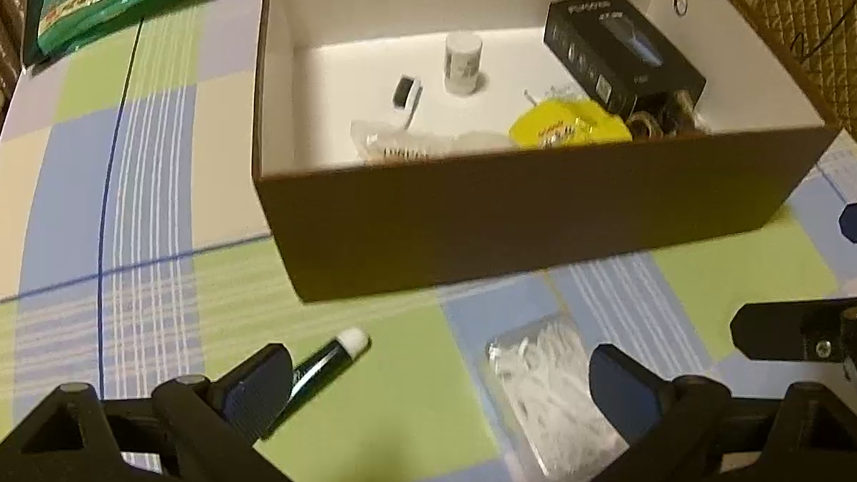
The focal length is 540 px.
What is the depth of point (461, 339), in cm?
30.5
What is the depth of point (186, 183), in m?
0.358
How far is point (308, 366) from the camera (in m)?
0.277
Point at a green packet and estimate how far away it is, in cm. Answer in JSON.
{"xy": [85, 5], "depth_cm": 41.9}
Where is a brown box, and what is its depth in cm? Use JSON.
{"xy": [360, 5], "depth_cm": 41.5}
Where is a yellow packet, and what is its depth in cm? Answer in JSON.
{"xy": [551, 121], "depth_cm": 36.9}
